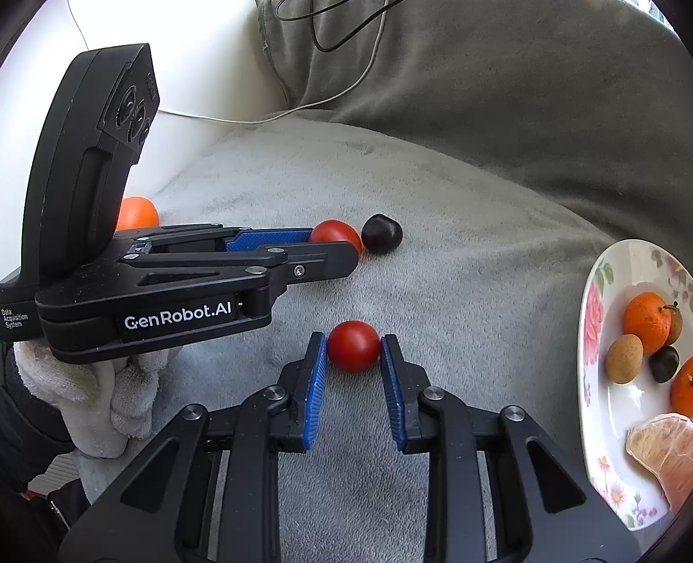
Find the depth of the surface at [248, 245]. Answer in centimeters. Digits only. 14.5
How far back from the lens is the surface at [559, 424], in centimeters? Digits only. 9.0
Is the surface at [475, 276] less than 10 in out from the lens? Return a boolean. True
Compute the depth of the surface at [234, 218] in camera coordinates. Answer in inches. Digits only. 8.4
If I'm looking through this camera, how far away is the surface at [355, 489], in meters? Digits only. 0.097
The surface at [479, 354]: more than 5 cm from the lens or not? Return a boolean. True
